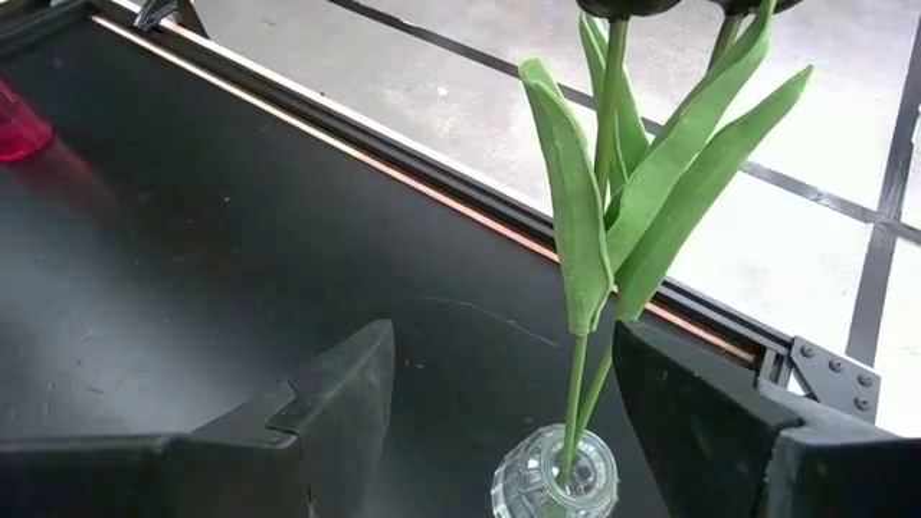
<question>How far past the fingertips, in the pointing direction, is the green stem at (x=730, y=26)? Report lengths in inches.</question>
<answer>1.5in</answer>
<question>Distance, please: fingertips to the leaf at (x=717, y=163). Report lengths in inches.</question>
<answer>3.1in</answer>
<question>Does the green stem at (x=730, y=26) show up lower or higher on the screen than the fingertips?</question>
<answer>higher</answer>
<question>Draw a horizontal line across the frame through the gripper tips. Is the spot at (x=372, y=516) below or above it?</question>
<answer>below</answer>
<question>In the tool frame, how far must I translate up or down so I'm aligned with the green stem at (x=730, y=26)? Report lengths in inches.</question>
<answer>2.8in up</answer>
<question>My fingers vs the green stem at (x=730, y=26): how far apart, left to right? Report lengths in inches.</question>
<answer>2.2in right</answer>
